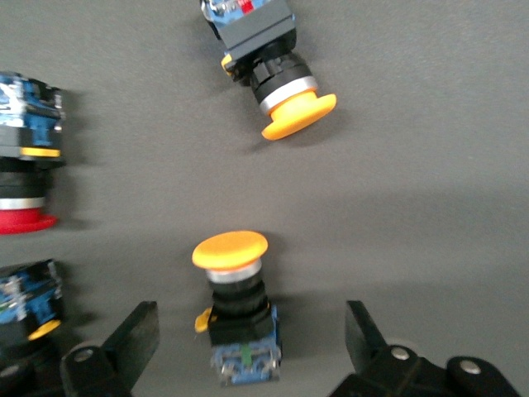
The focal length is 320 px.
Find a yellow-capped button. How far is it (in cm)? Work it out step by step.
Pixel: (228, 251)
Edges: (191, 259), (267, 243)
Apparent size = √((267 - 191)² + (259 - 243)²) = 78 px
Real size ≈ 3.9 cm
Distance from the camera = focal length × real size / apparent size = 320 × 3.9 / 78 = 16.0 cm
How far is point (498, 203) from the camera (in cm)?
17.7
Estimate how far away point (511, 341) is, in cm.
19.0
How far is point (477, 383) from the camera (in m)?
0.089
